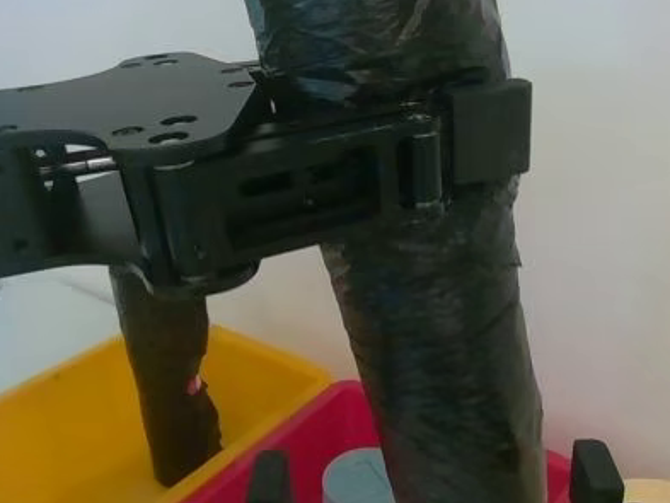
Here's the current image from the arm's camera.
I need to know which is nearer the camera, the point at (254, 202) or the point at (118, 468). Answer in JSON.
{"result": "point at (254, 202)"}
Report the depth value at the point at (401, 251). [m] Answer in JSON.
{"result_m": 0.138}
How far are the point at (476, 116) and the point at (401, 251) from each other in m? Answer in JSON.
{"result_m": 0.031}
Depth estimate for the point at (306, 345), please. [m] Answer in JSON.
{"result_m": 0.551}
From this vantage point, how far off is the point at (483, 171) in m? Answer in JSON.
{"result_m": 0.130}
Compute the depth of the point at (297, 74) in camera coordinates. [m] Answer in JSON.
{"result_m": 0.132}
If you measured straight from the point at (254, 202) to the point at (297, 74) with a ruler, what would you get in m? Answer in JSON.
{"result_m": 0.031}
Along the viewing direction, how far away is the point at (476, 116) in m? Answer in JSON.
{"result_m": 0.125}
